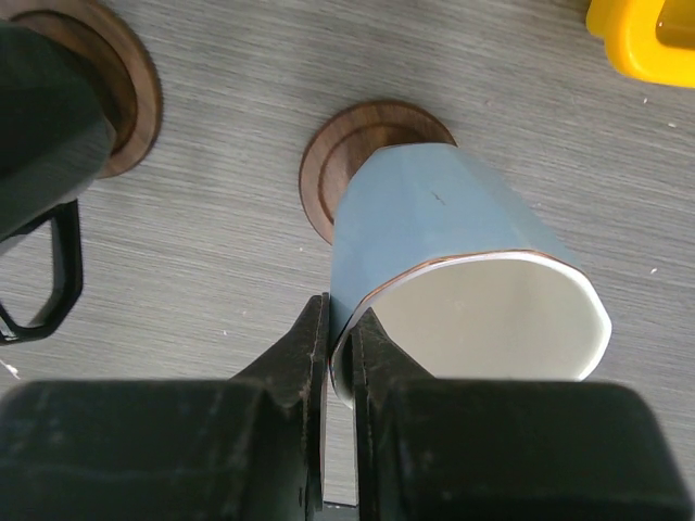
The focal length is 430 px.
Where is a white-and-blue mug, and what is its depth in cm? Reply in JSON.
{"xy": [469, 282], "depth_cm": 18.1}
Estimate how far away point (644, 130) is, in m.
0.222
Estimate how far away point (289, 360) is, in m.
0.090
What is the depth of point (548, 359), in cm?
15.3
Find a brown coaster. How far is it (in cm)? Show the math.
Position in the image: (365, 127)
Edges: (302, 203), (421, 109)
Size in the image = sqrt((421 - 302)**2 + (203 - 109)**2) = 152 px
Real size ~ 8.0 cm
Depth = focal length * real size / size in the image = 430 * 8.0 / 152 = 22.6 cm
